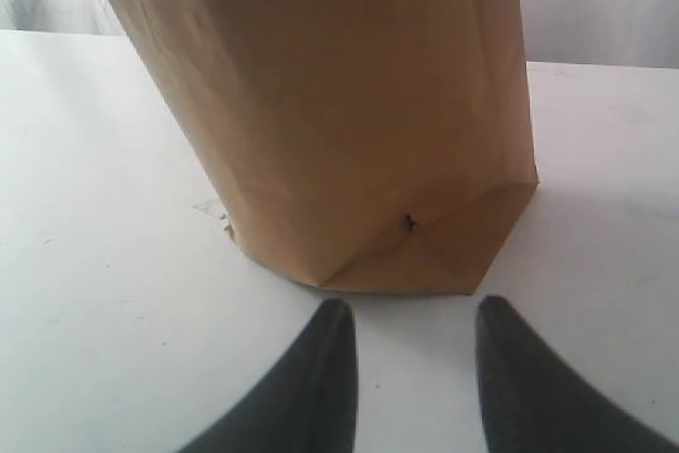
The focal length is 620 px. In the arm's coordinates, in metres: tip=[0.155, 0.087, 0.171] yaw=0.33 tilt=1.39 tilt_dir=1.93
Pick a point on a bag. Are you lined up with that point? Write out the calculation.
Bag: pixel (340, 94)
Going straight down, the gripper lands: below the picture
Offset right in the picture ≈ -0.034 m
Offset up in the picture ≈ 0.194 m
Picture right, in the arm's axes = (cos(yaw), sin(yaw)) = (cos(0.33), sin(0.33)) = (0.946, 0.324)
Picture up, in the arm's axes = (-sin(yaw), cos(yaw)) = (-0.324, 0.946)
Move = offset right × picture right + offset up × picture up = -0.034 × (0.946, 0.324) + 0.194 × (-0.324, 0.946) = (-0.095, 0.173) m
Target = tip + move = (0.155, 0.087) + (-0.095, 0.173) = (0.060, 0.260) m
Length of the move = √((-0.095)² + 0.173²) = 0.197 m
Lined up (within 0.02 m)? 0.197 ≥ 0.02, so no
